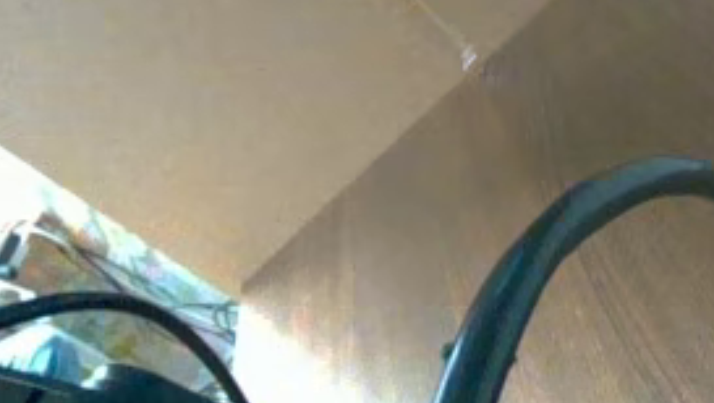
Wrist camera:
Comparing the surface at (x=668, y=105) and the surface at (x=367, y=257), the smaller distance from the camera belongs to the surface at (x=668, y=105).
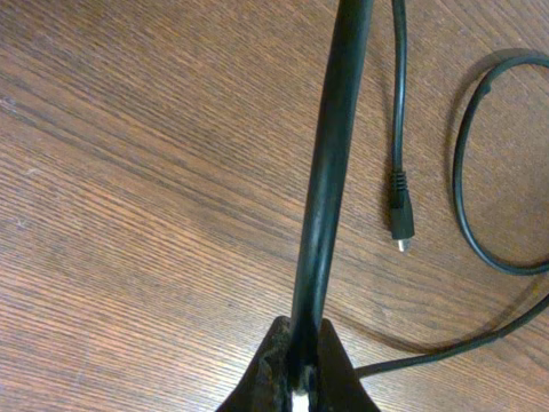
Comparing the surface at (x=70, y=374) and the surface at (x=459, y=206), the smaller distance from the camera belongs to the surface at (x=70, y=374).
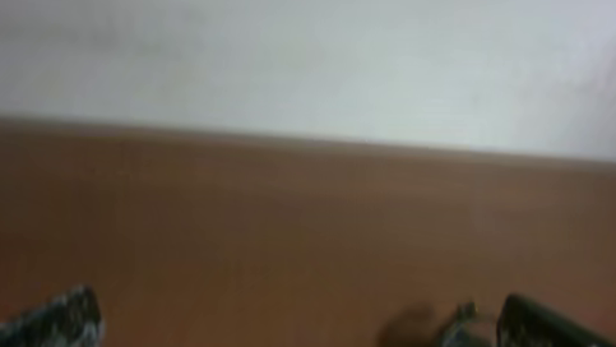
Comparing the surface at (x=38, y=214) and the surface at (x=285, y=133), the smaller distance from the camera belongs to the surface at (x=38, y=214).
